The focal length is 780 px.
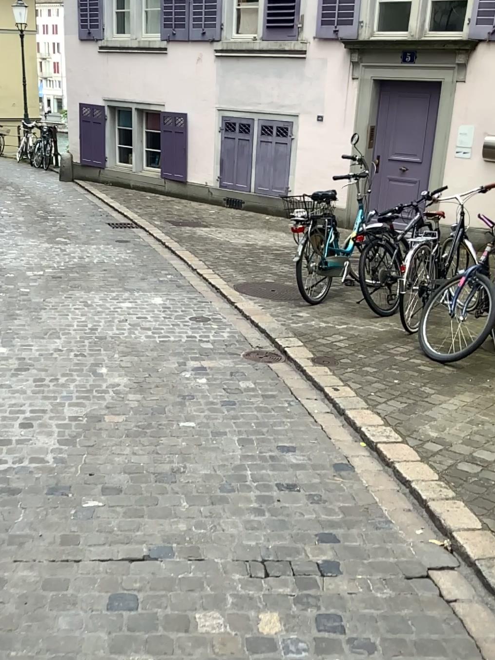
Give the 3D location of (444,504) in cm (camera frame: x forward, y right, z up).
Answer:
(330, 83, -74)

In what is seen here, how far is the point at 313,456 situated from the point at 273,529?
0.79 meters

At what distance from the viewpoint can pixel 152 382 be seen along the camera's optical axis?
15.3 feet

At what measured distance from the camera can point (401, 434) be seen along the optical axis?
406 cm

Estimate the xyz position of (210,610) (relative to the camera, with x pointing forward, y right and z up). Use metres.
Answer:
(2.49, -0.12, -0.91)

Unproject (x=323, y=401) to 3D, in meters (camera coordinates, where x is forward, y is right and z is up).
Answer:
(4.54, 0.44, -0.42)

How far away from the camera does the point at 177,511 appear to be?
3.15 meters

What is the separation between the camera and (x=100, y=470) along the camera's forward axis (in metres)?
3.45

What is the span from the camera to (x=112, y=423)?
13.1ft

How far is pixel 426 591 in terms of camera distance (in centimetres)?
271

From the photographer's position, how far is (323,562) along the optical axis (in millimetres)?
2851

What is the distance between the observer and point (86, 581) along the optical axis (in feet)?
8.50

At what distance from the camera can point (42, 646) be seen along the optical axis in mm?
2237
